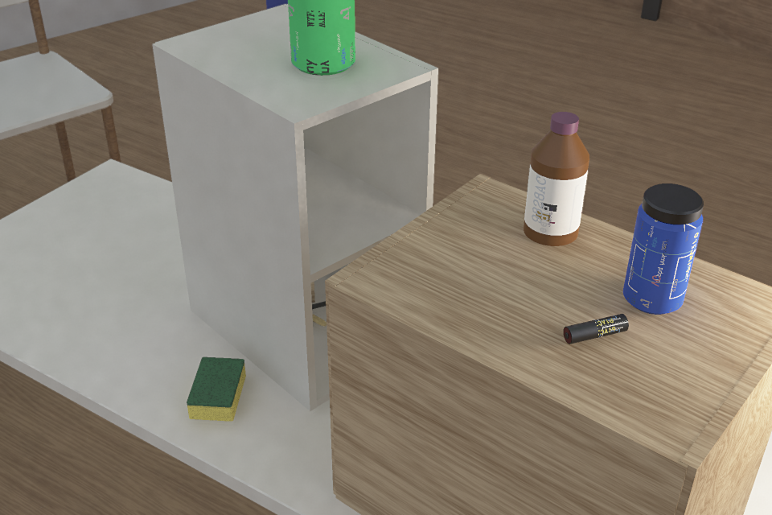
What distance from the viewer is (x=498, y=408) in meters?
0.941

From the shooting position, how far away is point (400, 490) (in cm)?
112.1

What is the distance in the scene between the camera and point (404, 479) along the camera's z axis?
110.5cm

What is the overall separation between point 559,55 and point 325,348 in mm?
2792

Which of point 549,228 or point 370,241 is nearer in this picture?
point 549,228

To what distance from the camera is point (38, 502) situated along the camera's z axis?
199.4 cm

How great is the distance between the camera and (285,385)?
4.551ft

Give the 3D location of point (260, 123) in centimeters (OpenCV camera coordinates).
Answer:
(-15.3, -16.3, 115.0)

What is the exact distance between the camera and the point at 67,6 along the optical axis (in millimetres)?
4046

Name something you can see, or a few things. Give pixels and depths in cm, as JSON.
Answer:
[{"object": "battery", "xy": [595, 328], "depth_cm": 94.6}, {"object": "bottle", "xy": [556, 183], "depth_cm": 104.5}]

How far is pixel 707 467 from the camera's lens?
2.800ft

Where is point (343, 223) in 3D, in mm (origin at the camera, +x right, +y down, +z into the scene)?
(-59, -48, 1330)

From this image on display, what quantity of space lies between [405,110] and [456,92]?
7.913 feet

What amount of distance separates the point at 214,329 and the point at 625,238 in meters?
0.695

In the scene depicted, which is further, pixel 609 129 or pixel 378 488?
pixel 609 129

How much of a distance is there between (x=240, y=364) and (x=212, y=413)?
0.292 ft

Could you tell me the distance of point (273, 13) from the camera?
1379 millimetres
